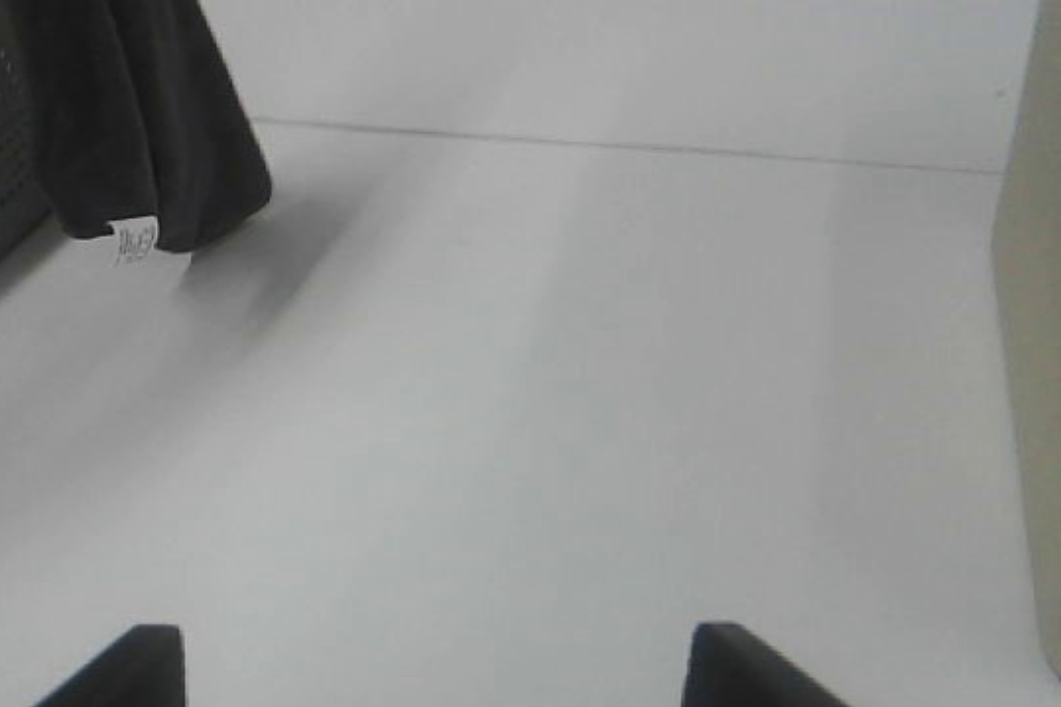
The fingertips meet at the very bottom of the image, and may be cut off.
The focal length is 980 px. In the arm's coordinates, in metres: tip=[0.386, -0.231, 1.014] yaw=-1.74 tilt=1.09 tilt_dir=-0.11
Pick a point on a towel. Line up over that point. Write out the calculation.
Towel: pixel (146, 119)
Going straight down, the gripper lands: below the picture
Offset right in the picture ≈ -0.152 m
Offset up in the picture ≈ 0.396 m
Picture right, in the arm's axes = (cos(yaw), sin(yaw)) = (cos(-1.74), sin(-1.74)) = (-0.168, -0.986)
Picture up, in the arm's axes = (-sin(yaw), cos(yaw)) = (0.986, -0.168)
Move = offset right × picture right + offset up × picture up = -0.152 × (-0.168, -0.986) + 0.396 × (0.986, -0.168) = (0.416, 0.083) m
Target = tip + move = (0.386, -0.231) + (0.416, 0.083) = (0.802, -0.148) m
Distance to move = √(0.416² + 0.083²) = 0.424 m
Lined up before moving (within 0.02 m)? 0.424 ≥ 0.02, so no
